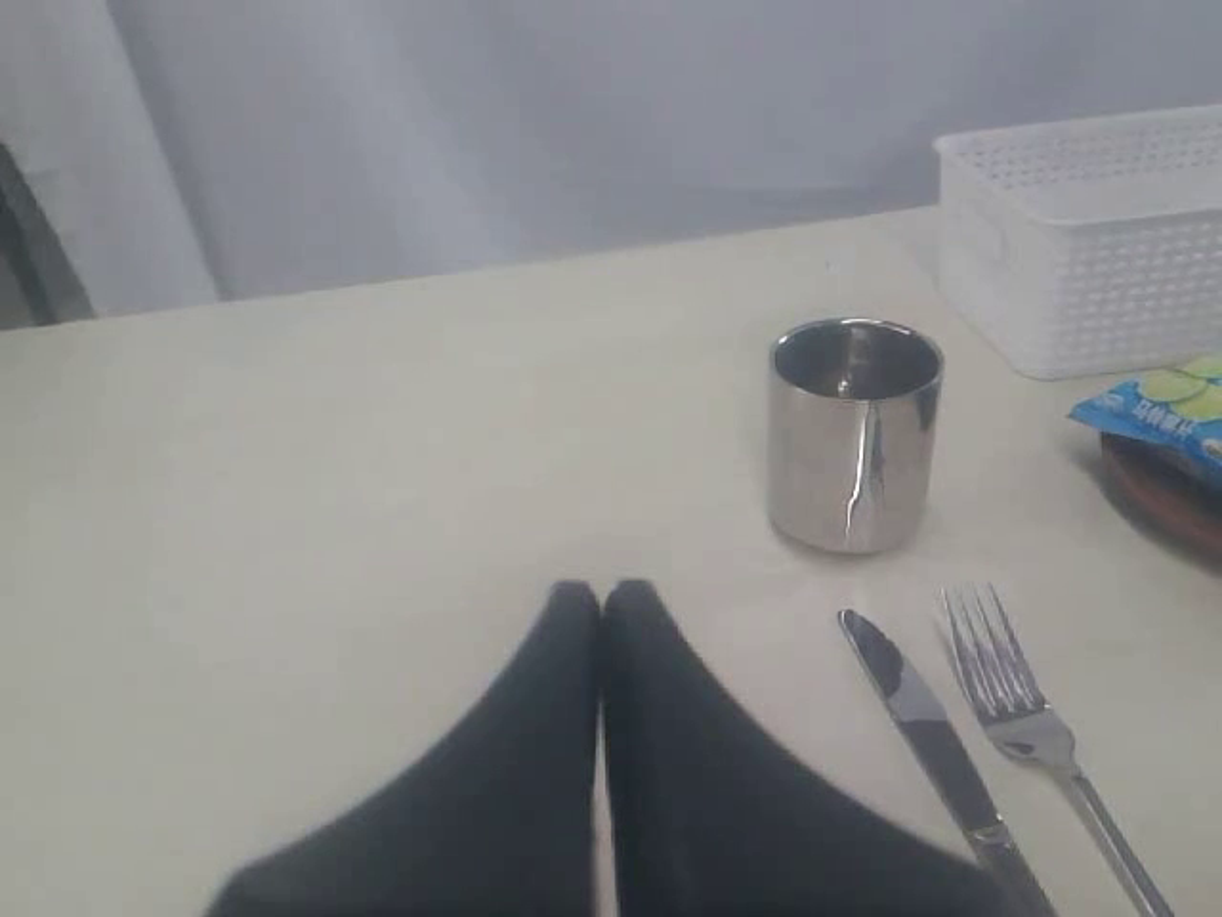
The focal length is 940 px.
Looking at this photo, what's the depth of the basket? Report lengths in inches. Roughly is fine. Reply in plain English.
Looks like 17 inches.
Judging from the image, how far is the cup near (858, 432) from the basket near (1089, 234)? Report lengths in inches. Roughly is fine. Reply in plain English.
About 7 inches, straight-line.
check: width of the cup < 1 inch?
No
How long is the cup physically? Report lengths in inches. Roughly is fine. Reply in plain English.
I'd guess 4 inches.
